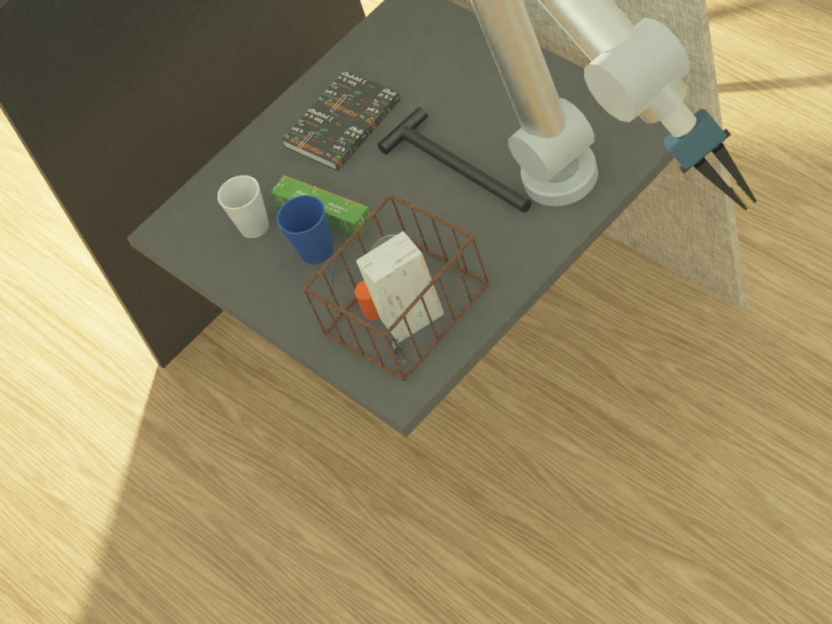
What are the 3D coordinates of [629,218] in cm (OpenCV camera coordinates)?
(45.1, -19.8, 373.0)

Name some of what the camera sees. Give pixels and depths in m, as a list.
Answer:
- box (333, 204): 3.214 m

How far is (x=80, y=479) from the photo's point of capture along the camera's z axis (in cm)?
380.1

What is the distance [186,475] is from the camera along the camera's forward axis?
374.2 cm

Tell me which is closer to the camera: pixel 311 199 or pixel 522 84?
pixel 522 84

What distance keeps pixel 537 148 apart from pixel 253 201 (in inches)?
20.84

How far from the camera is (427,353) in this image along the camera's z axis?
9.879 feet

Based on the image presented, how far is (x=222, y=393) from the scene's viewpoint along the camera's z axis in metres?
3.849

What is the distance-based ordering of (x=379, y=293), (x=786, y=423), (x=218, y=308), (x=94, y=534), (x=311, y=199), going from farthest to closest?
(x=218, y=308) > (x=94, y=534) > (x=786, y=423) > (x=311, y=199) > (x=379, y=293)

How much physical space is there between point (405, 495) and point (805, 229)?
102.2 cm

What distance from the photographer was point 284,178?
3280mm

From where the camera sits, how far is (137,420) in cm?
385.9

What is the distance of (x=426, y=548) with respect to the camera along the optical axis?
350.4 cm

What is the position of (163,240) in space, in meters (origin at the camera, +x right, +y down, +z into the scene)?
(-0.473, -0.133, 3.312)

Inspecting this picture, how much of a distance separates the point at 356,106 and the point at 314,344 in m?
0.539

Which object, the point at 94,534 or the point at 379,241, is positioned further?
the point at 94,534

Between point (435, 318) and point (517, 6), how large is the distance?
1.829 feet

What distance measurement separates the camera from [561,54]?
3427 mm
